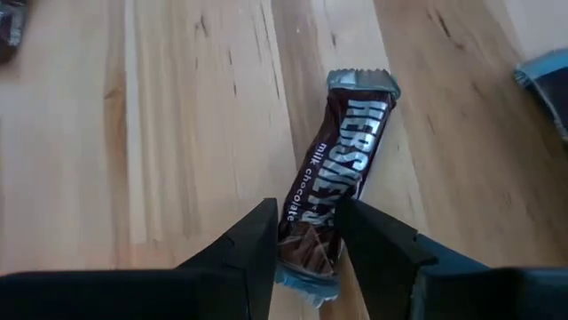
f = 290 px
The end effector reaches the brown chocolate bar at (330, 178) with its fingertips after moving 0.2 cm right, 2.1 cm up and 1.8 cm back.
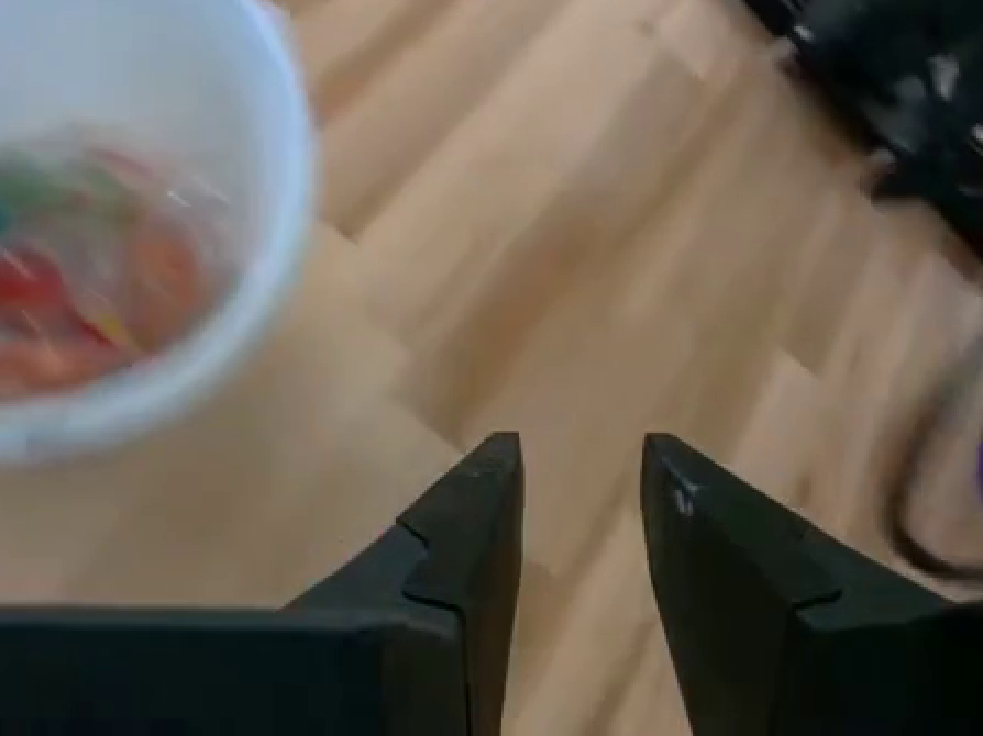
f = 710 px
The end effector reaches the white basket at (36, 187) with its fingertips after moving 16.5 cm left, 2.6 cm up and 13.0 cm forward.
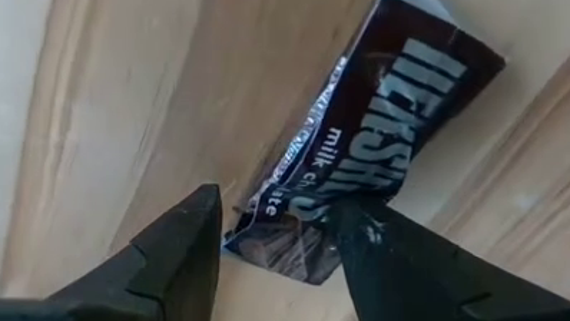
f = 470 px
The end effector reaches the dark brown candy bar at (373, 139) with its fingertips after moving 1.4 cm right, 2.3 cm up and 1.5 cm back.
